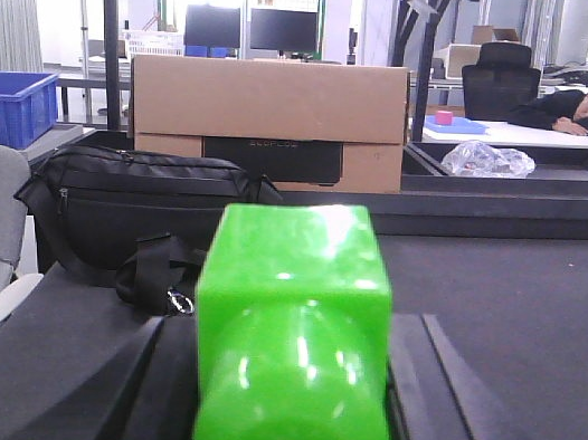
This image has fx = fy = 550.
[request] Pick the nearer of point column 12, row 135 and the glossy green block located at column 295, row 277.
[reply] glossy green block located at column 295, row 277
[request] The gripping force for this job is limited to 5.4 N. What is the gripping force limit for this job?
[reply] 5.4 N
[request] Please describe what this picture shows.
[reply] The picture shows a glossy green object close to the camera in front of a dark tabletop, with a black strapped bag, a large cardboard box and an office-like area behind it.
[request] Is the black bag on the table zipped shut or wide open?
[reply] The black bag appears to be zipped shut.
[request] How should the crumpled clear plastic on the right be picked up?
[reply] It should be pinched gently by a raised fold, as thin plastic can slip or tear.
[request] Check the photo: how much farther is the cardboard box located at column 267, row 120 than the point located at column 143, row 276? (Unit: meters) Number only.
[reply] 0.267
[request] What depth would a depth sensor at the camera report for point column 451, row 333? (Unit: meters) Number only.
[reply] 0.671
